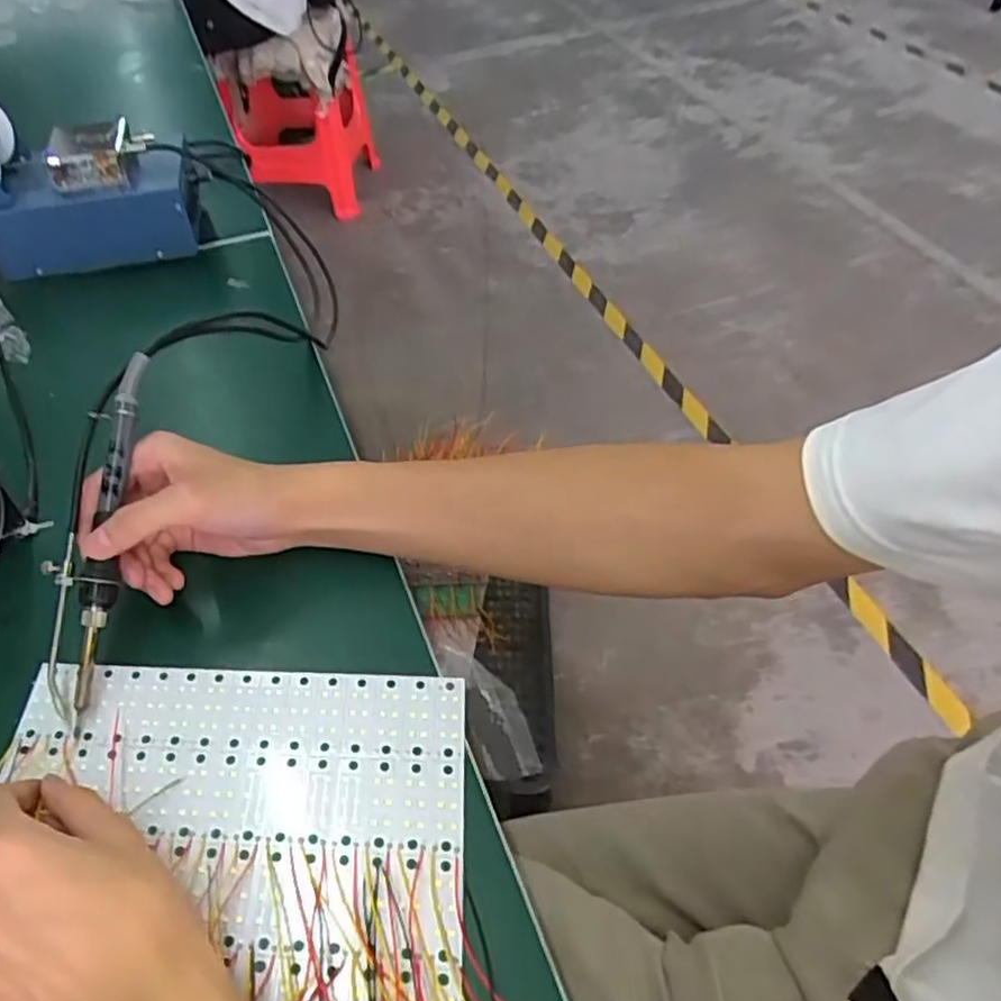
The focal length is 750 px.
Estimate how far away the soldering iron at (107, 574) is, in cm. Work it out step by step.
Opposite edges: (127, 367), (80, 721)
Real size across the line of sight ≈ 19.8 cm
Size in pixels = √((127 - 80)² + (721 - 367)²) = 357 px
Distance from the camera = focal length · real size / size in pixels = 750 · 19.8 / 357 = 41.6 cm
